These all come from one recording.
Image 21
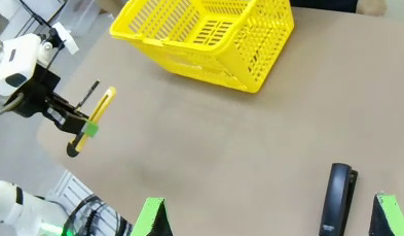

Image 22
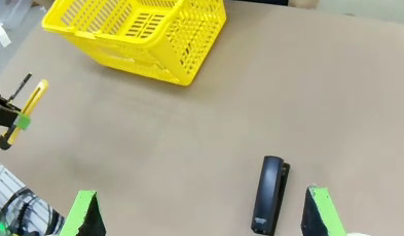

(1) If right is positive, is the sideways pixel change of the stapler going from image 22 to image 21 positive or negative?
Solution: Positive
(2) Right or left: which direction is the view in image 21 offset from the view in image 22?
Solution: Left
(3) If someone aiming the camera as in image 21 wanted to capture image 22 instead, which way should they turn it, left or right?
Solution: Right
